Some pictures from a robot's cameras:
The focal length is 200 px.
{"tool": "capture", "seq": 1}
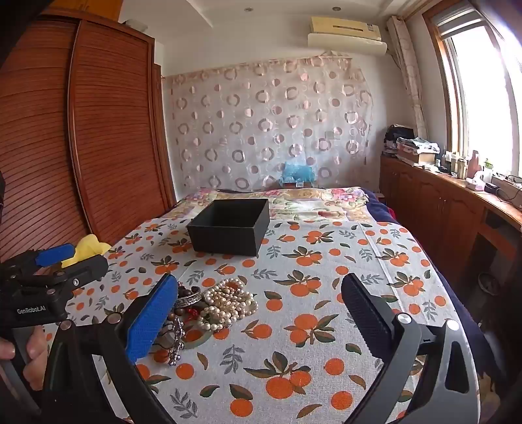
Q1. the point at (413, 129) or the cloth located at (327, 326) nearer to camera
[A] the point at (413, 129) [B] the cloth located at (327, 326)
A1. [B] the cloth located at (327, 326)

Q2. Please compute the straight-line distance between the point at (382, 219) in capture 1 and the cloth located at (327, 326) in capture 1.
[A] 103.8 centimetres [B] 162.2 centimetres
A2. [A] 103.8 centimetres

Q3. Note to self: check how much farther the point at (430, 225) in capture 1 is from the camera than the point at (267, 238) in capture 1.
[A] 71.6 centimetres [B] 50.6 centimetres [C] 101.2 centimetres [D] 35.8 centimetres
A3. [A] 71.6 centimetres

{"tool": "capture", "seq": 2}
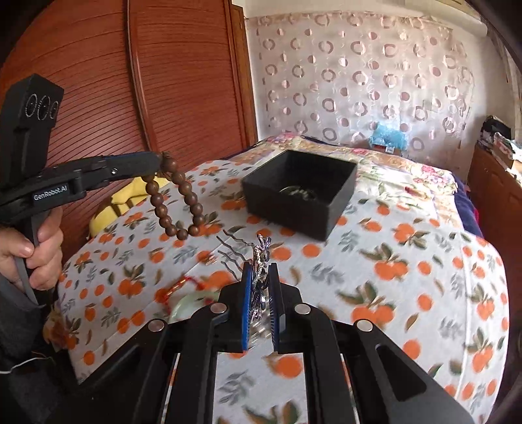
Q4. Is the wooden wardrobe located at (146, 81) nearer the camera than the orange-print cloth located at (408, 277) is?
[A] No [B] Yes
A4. [A] No

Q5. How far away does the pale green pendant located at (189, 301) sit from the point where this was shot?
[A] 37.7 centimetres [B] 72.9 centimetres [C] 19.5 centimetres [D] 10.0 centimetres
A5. [C] 19.5 centimetres

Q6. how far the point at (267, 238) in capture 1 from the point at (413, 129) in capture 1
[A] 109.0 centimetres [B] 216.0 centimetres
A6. [B] 216.0 centimetres

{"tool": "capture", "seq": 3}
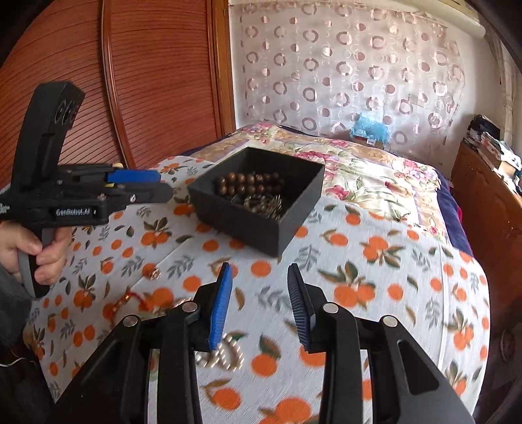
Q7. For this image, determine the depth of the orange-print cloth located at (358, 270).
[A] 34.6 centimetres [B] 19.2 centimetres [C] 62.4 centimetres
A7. [B] 19.2 centimetres

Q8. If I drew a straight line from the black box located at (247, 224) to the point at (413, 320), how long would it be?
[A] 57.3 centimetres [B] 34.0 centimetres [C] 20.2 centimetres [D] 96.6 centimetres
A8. [C] 20.2 centimetres

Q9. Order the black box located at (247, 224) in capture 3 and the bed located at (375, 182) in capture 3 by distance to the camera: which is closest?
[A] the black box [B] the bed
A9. [A] the black box

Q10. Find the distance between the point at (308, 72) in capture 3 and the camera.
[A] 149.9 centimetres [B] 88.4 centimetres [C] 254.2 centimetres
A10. [A] 149.9 centimetres

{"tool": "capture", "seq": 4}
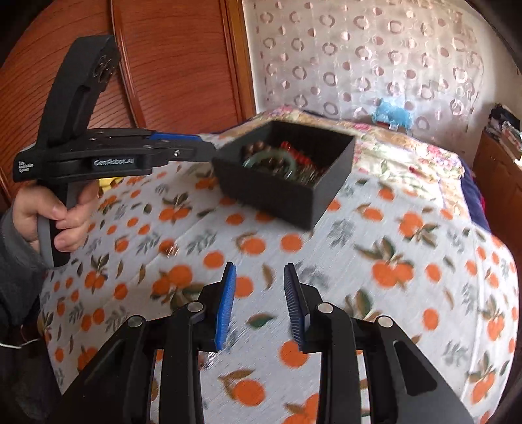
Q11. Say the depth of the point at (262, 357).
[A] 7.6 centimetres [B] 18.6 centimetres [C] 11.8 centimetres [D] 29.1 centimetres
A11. [C] 11.8 centimetres

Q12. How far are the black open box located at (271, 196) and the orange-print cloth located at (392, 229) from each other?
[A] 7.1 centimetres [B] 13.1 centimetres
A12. [B] 13.1 centimetres

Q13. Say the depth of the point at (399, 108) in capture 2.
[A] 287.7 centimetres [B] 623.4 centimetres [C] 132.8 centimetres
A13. [C] 132.8 centimetres

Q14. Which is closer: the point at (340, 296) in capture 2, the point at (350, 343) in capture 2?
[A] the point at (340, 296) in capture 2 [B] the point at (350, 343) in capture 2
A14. [B] the point at (350, 343) in capture 2

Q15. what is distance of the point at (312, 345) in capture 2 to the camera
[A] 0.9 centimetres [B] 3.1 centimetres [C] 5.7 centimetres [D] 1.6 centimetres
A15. [C] 5.7 centimetres

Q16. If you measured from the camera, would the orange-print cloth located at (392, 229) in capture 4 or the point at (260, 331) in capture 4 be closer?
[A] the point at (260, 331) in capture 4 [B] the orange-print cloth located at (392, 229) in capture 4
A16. [A] the point at (260, 331) in capture 4

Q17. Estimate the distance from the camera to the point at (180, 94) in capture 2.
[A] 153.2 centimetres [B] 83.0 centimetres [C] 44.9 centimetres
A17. [B] 83.0 centimetres

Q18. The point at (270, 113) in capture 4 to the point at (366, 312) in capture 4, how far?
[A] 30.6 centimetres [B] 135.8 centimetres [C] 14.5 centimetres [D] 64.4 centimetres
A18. [B] 135.8 centimetres

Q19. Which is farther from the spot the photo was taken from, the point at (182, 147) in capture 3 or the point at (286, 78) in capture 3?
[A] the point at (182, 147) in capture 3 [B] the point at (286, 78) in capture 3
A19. [B] the point at (286, 78) in capture 3

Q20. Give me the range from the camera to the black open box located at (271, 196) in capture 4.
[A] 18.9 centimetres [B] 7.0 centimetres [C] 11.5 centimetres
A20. [A] 18.9 centimetres

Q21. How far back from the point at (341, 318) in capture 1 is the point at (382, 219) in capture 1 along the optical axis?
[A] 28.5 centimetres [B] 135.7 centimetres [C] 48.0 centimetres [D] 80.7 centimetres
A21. [D] 80.7 centimetres

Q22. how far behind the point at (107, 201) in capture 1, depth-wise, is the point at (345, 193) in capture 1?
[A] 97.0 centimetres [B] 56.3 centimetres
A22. [B] 56.3 centimetres

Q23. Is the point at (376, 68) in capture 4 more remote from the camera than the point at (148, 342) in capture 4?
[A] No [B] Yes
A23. [B] Yes

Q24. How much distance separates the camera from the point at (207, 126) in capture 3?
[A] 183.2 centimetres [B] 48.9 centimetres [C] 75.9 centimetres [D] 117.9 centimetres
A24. [D] 117.9 centimetres

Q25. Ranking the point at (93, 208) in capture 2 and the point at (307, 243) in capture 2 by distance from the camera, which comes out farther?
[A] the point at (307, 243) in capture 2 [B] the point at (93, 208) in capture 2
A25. [B] the point at (93, 208) in capture 2

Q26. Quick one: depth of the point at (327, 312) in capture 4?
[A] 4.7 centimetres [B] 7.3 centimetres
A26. [B] 7.3 centimetres

